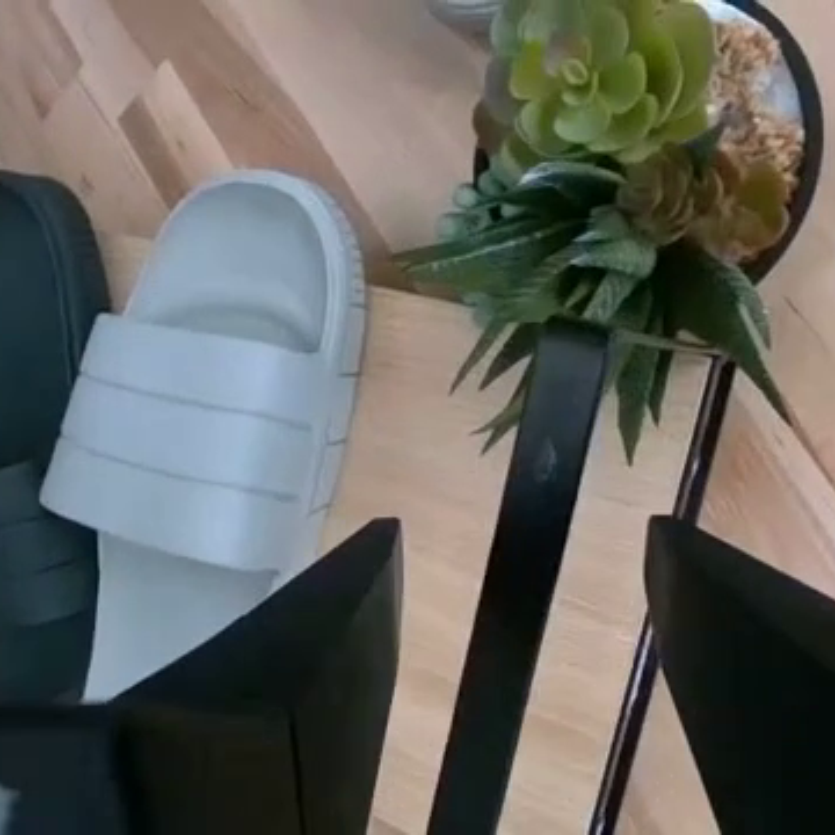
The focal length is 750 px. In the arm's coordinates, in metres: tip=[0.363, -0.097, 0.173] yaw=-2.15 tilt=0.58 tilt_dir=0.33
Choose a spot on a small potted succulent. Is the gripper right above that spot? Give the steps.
Small potted succulent: pixel (636, 93)
Spot straight below the gripper: (725, 464)
Offset right in the picture ~ -0.011 m
Offset up in the picture ~ 0.104 m
Picture right, in the arm's axes = (cos(yaw), sin(yaw)) = (cos(-2.15), sin(-2.15)) = (-0.547, -0.837)
Picture up, in the arm's axes = (-sin(yaw), cos(yaw)) = (0.837, -0.547)
Move = offset right * picture right + offset up * picture up = -0.011 * (-0.547, -0.837) + 0.104 * (0.837, -0.547) = (0.093, -0.048) m
Target = tip + move = (0.363, -0.097) + (0.093, -0.048) = (0.456, -0.145) m
Distance to move = sqrt(0.093**2 + (-0.048)**2) = 0.105 m
Lined up (within 0.02 m)? 0.105 >= 0.02, so no
